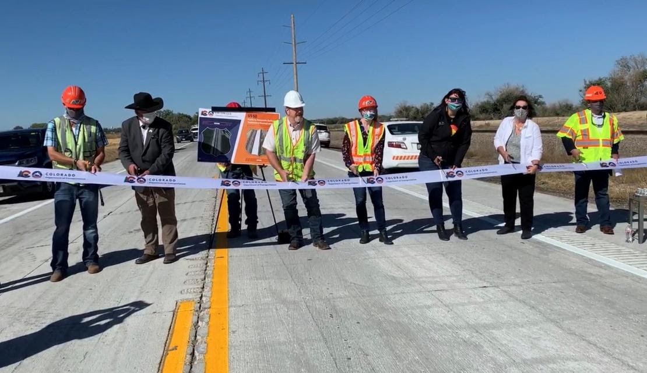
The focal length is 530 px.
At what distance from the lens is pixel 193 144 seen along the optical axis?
2205 inches

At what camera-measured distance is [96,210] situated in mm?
5930

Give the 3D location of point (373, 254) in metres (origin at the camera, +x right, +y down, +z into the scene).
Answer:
(0.59, 0.80, 6.26)

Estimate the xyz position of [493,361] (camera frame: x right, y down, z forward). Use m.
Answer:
(1.13, 1.16, 3.49)

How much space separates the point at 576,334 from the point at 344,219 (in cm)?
498

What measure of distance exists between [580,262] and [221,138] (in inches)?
176

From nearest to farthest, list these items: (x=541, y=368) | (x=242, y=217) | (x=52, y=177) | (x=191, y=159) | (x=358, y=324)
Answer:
1. (x=541, y=368)
2. (x=358, y=324)
3. (x=52, y=177)
4. (x=242, y=217)
5. (x=191, y=159)

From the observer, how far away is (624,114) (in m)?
33.9

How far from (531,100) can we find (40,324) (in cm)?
637

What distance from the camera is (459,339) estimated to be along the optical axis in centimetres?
383

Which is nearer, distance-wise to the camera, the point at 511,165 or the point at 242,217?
the point at 511,165

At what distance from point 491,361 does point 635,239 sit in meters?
4.01

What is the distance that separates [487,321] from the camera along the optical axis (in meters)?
4.12

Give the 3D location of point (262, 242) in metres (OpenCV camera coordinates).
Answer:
(-0.82, 0.76, 7.05)

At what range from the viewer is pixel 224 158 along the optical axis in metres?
6.87

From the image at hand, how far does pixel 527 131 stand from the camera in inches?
267

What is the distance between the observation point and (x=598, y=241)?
256 inches

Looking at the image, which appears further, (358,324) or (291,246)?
(291,246)

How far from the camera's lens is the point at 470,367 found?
3420 millimetres

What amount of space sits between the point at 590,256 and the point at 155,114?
518 cm

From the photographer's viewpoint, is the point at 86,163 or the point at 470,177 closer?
the point at 86,163

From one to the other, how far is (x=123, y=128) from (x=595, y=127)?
235 inches

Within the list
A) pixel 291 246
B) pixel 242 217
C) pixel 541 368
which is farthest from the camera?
pixel 242 217
